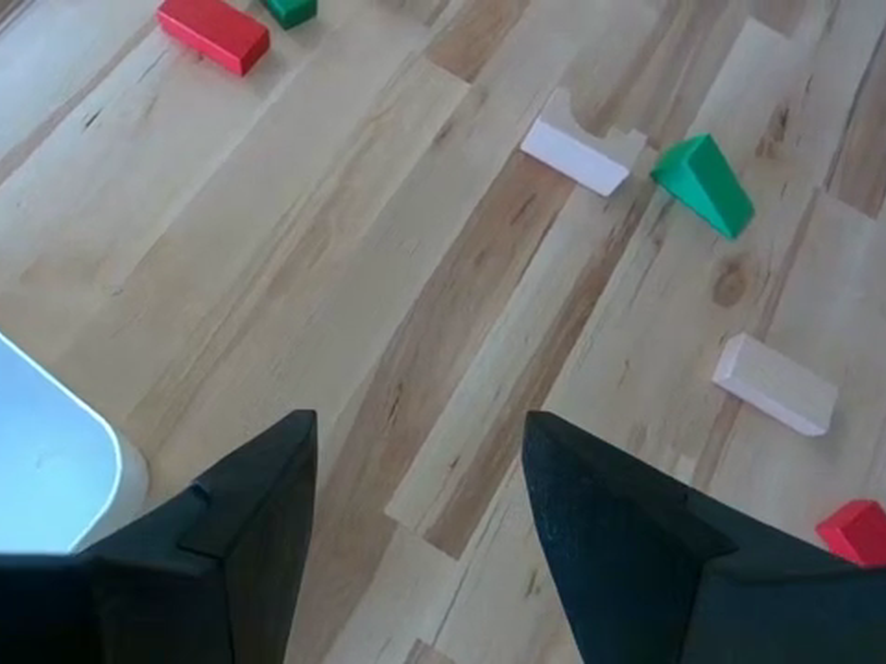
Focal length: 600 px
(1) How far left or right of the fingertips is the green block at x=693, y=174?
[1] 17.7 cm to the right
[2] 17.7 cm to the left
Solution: 1
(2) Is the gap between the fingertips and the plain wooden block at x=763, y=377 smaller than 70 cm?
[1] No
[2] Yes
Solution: 2
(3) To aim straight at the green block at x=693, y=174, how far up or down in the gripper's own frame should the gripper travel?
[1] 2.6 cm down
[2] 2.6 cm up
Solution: 2
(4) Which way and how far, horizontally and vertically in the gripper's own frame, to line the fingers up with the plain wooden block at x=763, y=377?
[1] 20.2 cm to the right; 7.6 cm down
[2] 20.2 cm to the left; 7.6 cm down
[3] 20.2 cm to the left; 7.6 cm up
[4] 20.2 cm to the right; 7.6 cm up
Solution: 1
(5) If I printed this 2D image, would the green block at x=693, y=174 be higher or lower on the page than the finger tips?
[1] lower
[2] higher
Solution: 2
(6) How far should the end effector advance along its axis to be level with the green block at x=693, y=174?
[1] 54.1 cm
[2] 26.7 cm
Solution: 2
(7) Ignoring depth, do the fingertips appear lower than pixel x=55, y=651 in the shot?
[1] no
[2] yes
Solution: 1
